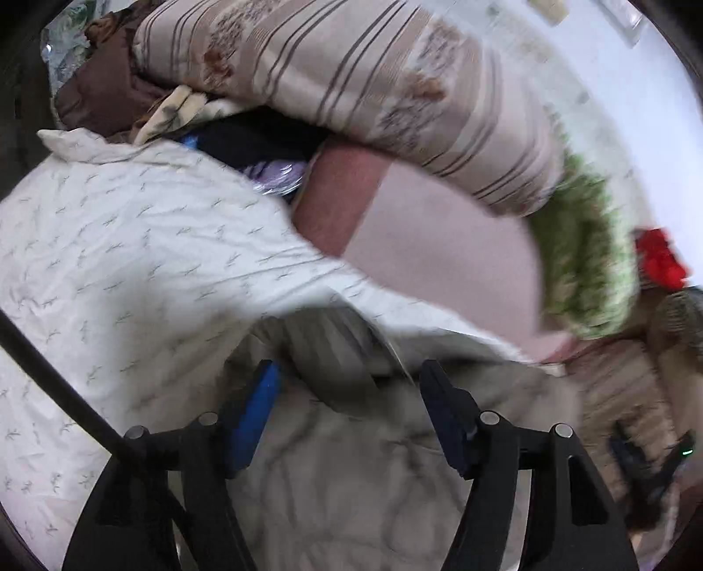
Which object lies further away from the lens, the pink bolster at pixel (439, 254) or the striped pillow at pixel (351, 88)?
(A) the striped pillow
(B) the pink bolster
(B) the pink bolster
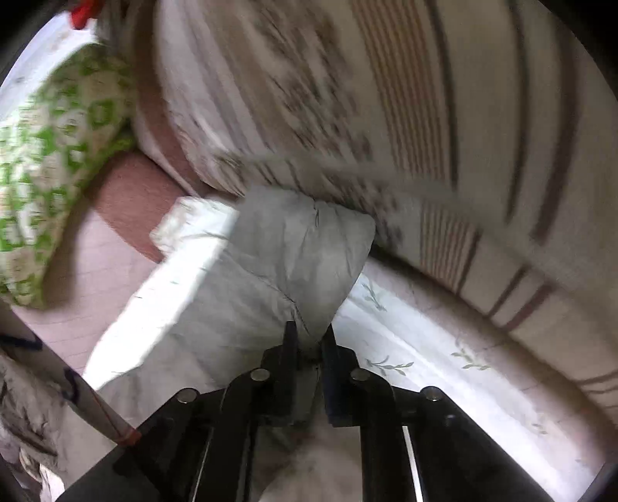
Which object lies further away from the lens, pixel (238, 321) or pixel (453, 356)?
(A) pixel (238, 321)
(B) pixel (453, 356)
(A) pixel (238, 321)
